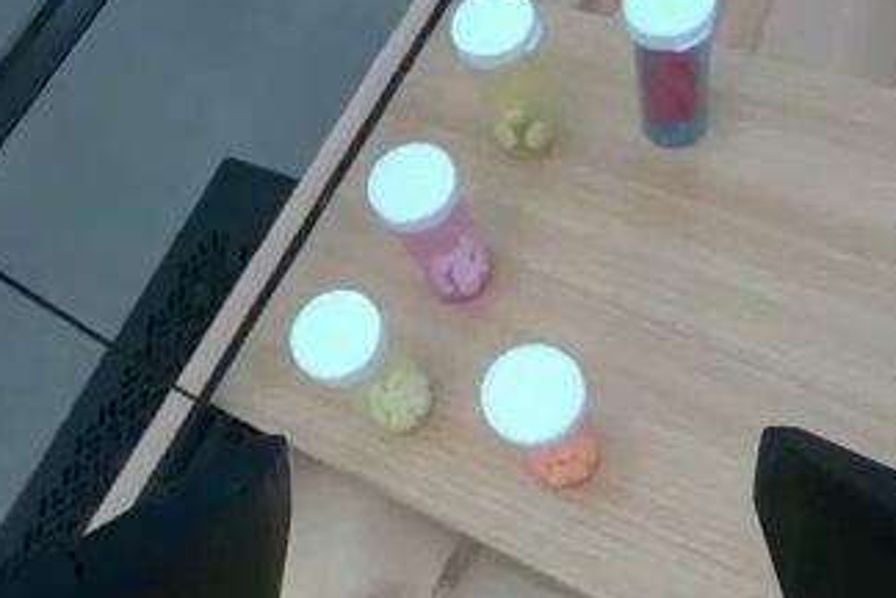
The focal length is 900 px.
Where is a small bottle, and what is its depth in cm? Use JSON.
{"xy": [413, 197], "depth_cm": 25.6}
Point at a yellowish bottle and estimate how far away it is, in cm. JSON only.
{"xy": [499, 31], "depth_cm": 27.3}
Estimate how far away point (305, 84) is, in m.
1.577
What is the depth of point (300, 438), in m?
0.304
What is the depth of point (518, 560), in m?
0.270
